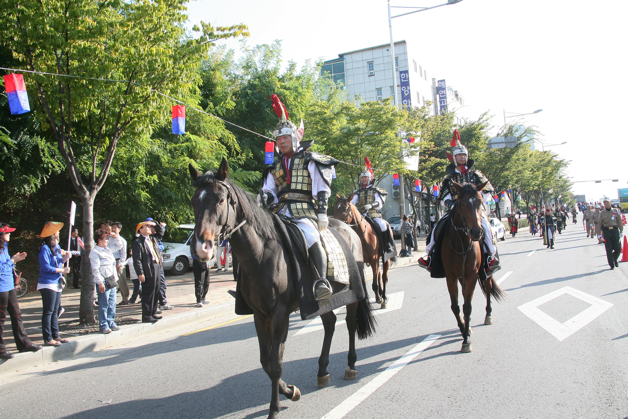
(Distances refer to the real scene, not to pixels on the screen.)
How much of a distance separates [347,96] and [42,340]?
28.8m

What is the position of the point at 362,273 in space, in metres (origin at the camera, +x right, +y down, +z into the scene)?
(0.63, 0.83, 5.42)

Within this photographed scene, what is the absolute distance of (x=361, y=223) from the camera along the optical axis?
339 inches

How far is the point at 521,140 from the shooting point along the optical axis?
33.3 metres

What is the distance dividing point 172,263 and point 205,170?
13.6 feet

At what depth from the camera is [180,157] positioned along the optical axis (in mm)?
14227

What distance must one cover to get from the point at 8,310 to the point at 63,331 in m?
1.60

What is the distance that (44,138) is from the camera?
10664mm

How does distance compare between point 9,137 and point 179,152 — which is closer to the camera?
point 9,137

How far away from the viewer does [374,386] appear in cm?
435

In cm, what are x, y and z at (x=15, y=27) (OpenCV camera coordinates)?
(-489, -298, 682)

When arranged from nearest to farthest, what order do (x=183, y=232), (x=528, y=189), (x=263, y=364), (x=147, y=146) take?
(x=263, y=364)
(x=147, y=146)
(x=183, y=232)
(x=528, y=189)

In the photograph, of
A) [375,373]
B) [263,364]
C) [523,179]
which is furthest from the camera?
[523,179]

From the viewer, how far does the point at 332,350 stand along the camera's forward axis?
5754 millimetres

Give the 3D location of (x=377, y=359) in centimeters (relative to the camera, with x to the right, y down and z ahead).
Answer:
(80, 188, 524)

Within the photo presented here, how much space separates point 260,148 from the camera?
67.5ft

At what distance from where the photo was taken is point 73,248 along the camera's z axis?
1245cm

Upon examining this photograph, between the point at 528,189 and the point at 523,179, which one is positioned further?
the point at 528,189

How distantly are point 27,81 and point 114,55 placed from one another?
1552 mm

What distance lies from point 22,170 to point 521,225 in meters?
46.8

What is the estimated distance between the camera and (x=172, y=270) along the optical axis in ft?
56.1

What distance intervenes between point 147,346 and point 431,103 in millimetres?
22338

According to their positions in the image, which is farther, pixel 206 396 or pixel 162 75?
pixel 162 75
